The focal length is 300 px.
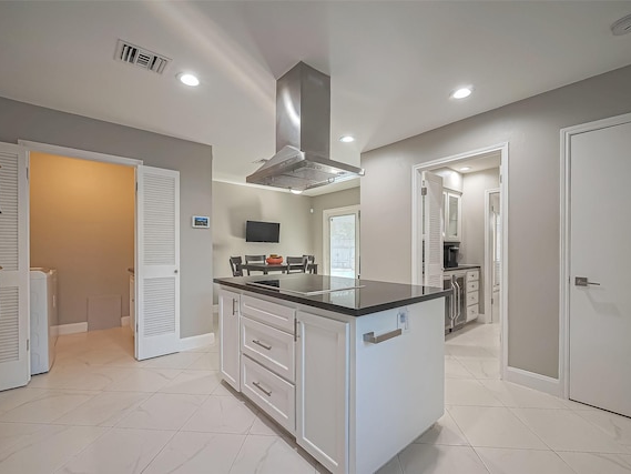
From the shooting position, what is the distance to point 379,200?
147 inches

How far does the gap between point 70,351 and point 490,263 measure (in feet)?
18.7

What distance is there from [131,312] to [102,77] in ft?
9.51

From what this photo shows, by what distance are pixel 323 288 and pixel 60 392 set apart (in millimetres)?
2356

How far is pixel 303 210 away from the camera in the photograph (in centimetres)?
732

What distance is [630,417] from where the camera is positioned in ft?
6.68

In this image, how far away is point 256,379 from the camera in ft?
6.78

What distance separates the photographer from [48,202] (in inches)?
157

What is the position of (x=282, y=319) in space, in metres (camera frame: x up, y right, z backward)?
(-0.49, -0.20, -1.79)

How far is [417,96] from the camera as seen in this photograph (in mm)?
2540

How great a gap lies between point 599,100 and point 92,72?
12.3 feet

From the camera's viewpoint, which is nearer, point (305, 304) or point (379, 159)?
point (305, 304)

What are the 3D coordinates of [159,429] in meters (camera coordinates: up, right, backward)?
(-1.25, -1.01, -1.93)

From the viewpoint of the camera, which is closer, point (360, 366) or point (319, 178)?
point (360, 366)

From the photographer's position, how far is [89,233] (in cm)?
428

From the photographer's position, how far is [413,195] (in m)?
3.38

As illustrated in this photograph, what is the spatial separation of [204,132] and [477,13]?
2726mm

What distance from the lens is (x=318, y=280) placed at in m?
2.50

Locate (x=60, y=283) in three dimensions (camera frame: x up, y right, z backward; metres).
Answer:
(-0.64, -3.50, -4.08)

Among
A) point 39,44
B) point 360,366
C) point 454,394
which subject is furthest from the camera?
point 454,394

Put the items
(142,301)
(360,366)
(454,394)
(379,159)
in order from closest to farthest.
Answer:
1. (360,366)
2. (454,394)
3. (142,301)
4. (379,159)

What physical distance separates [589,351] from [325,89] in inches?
109

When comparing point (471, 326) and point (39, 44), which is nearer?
point (39, 44)
